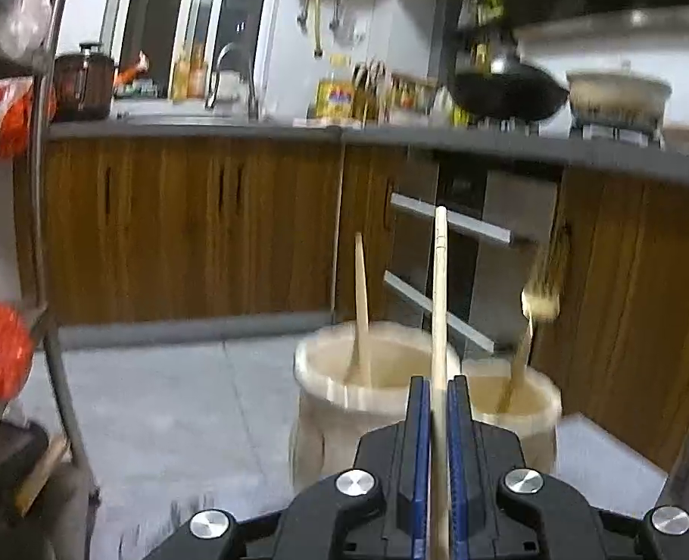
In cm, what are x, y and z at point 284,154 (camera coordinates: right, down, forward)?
(-22.1, -43.6, 159.2)

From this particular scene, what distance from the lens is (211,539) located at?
68 millimetres

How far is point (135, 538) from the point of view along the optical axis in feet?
0.816

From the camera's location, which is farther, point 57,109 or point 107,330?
point 107,330

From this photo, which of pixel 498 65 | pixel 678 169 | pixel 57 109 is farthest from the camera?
pixel 57 109

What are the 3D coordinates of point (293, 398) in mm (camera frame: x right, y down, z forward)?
(-163, 359, 1390)

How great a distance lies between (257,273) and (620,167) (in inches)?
52.88

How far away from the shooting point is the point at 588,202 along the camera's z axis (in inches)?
25.26

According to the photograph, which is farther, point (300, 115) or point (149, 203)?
point (300, 115)

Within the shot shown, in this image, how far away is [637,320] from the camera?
56.3 centimetres

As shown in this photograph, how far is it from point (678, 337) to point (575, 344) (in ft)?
0.662

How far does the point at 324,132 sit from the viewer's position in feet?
5.218

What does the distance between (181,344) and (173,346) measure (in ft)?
0.101

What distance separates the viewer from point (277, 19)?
1.938m

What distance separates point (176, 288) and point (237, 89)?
92.3cm

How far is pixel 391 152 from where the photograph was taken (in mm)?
1291

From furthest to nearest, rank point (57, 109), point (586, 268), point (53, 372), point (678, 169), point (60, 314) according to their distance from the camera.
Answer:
point (60, 314) > point (57, 109) > point (53, 372) > point (586, 268) > point (678, 169)

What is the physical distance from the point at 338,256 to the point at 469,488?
5.499ft

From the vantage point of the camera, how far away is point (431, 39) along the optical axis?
6.351 ft

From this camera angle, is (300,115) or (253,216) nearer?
(253,216)

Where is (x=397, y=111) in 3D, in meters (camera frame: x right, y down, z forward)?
(0.205, -0.714, 1.877)

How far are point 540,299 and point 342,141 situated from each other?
1426mm

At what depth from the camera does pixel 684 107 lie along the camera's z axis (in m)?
0.923
